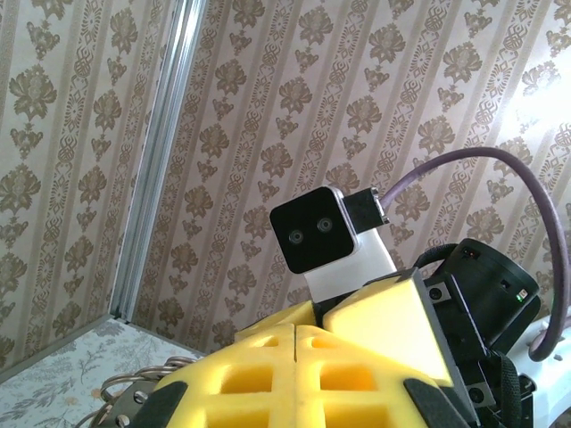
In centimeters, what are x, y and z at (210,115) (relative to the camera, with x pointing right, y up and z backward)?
(-16.5, 20.9, -73.0)

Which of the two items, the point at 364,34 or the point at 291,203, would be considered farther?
the point at 364,34

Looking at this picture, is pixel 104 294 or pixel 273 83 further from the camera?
pixel 104 294

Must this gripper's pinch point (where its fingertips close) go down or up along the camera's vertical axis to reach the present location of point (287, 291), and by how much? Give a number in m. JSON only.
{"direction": "down", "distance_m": 0.129}

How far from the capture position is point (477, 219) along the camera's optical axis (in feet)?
2.151

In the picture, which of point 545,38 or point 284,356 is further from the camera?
point 545,38

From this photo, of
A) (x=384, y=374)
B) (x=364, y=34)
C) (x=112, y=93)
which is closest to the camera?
(x=384, y=374)

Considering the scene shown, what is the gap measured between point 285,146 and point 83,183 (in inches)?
14.79

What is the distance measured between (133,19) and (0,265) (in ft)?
1.455

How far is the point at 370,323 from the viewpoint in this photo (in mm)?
102

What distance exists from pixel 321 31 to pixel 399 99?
7.85 inches

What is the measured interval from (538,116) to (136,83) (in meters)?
0.736

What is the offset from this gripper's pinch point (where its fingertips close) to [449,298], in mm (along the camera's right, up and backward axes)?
(76, -6, -73)

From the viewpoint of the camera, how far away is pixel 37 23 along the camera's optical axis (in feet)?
1.435

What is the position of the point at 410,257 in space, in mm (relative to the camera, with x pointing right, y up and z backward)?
(242, -85, -688)

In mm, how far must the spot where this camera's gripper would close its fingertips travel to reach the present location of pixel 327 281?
94

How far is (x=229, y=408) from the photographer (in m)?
0.058

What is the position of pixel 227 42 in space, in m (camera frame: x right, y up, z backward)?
(-0.123, 0.351, -0.704)

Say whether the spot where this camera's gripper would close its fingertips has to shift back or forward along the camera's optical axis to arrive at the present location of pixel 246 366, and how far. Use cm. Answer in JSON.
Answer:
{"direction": "back", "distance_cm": 2.3}

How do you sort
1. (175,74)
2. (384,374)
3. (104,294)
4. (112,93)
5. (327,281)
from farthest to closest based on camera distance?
1. (104,294)
2. (175,74)
3. (112,93)
4. (327,281)
5. (384,374)

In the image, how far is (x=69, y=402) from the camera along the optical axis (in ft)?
1.705

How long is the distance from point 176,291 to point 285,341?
2.547ft

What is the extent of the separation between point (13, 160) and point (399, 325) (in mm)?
553

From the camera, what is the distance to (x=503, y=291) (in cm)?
21.0

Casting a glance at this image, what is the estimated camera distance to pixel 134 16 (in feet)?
1.925

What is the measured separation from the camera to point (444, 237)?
671mm

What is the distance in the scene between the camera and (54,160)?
0.528 metres
